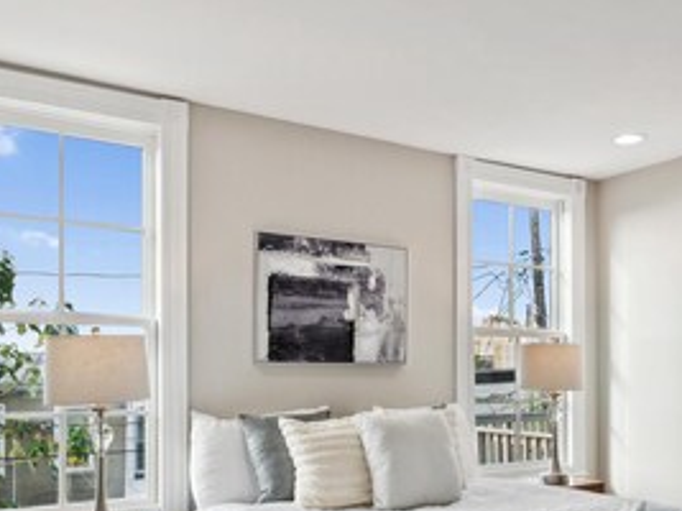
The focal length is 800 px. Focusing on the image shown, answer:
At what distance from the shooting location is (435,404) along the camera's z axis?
170 inches

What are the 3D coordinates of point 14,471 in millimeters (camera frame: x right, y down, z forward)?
(-1309, 883, 3351)

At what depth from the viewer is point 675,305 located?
4417 millimetres

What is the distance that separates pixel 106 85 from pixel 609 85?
216 cm

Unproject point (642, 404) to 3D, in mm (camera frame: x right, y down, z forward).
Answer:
(1803, 892, 4567)

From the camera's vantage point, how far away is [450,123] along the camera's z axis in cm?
401

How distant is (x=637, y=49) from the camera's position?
3.03 meters

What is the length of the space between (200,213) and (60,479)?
1.29 metres

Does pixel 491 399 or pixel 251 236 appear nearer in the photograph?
pixel 251 236

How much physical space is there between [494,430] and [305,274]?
157 centimetres

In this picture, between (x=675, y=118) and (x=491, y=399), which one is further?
(x=491, y=399)

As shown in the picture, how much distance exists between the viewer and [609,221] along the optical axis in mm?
4954

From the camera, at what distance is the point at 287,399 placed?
3917 mm

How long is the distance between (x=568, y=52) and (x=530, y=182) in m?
1.78

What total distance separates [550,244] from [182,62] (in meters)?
2.67

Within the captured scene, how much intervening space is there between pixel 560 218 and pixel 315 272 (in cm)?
186

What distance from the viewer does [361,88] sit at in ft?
11.7

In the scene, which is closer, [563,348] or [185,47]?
[185,47]

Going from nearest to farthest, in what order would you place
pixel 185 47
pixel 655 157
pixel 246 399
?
pixel 185 47 → pixel 246 399 → pixel 655 157

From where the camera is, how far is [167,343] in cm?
362

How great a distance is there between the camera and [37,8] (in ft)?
9.57

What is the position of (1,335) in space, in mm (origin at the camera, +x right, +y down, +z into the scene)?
(-1359, 338, 3405)

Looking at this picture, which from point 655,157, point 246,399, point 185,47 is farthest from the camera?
point 655,157
